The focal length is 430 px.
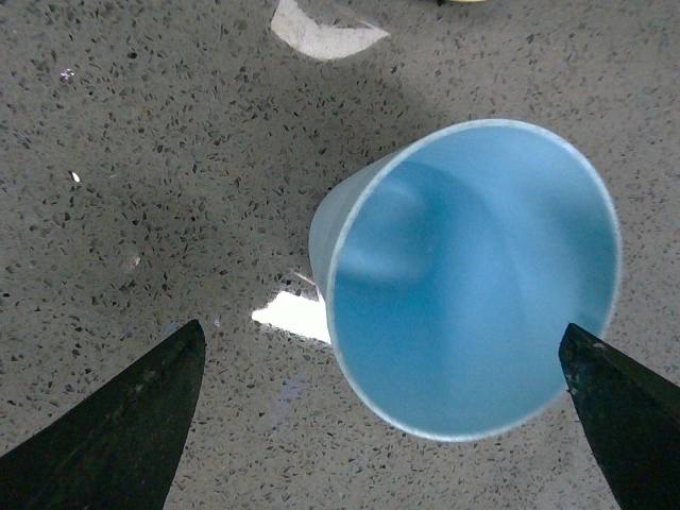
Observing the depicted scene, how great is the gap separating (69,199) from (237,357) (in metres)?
0.083

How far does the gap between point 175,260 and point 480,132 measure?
115mm

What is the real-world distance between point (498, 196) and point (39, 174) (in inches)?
5.99

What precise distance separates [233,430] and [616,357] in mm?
142

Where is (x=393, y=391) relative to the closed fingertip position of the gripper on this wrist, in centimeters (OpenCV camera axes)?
(0.5, 1.2, 0.7)

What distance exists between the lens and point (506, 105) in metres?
0.183

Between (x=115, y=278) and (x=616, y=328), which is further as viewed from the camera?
(x=616, y=328)

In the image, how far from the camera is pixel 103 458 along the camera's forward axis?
6.5cm

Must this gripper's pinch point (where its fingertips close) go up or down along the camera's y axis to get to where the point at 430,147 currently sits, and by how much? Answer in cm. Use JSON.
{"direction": "up", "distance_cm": 4.7}

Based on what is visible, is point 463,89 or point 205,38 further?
point 463,89

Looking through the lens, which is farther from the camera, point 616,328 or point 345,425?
point 616,328

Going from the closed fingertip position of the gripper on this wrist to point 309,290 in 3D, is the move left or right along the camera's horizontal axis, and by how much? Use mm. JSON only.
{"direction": "left", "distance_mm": 21}

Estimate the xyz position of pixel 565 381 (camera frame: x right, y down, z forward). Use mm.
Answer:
(56, 30, 103)

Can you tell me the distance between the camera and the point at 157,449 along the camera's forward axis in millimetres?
80

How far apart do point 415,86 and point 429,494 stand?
189mm

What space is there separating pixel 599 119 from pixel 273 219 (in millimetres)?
160

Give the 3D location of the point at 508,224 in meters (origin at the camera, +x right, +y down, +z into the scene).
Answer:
(0.056, -0.012, 0.139)

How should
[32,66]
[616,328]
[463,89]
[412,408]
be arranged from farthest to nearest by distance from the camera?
[616,328] → [463,89] → [32,66] → [412,408]

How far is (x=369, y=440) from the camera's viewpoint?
0.191m

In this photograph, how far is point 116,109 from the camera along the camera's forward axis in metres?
0.144

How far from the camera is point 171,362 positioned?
83mm

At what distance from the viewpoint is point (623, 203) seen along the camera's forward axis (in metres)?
0.208

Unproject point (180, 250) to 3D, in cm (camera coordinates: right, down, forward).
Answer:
(-5.9, -0.4, 15.7)

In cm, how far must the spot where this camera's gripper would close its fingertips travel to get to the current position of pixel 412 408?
1.8

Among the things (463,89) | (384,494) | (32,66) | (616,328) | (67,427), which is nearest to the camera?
(67,427)

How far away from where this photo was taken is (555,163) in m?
0.103

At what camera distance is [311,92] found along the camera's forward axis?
0.528 ft
